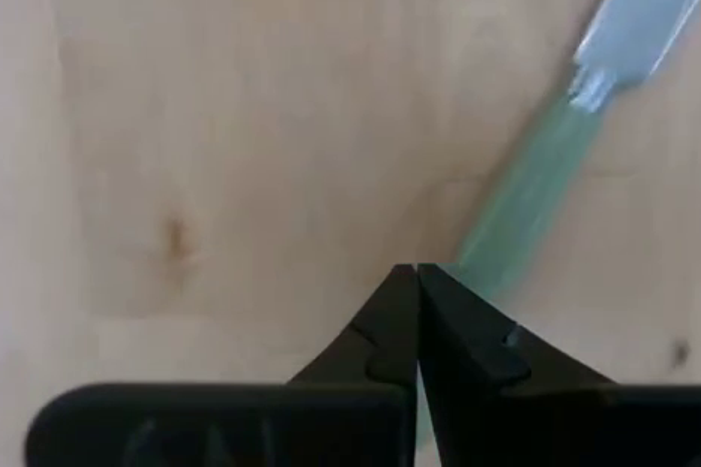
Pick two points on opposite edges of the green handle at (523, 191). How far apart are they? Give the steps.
Actual size ≈ 1.5 cm
Endpoints: (503, 179), (554, 211)
Apparent size = √((554 - 503)² + (211 - 179)²) = 60 px
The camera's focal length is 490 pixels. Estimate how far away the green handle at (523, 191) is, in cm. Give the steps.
Distance from the camera = focal length · actual size / apparent size = 490 · 1.5 / 60 = 12.2 cm
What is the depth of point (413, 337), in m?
0.07
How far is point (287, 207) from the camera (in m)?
0.12
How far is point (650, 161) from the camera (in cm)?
11.4
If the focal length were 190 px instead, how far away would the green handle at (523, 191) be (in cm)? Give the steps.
Distance from the camera = focal length · actual size / apparent size = 190 · 1.5 / 60 = 4.8 cm
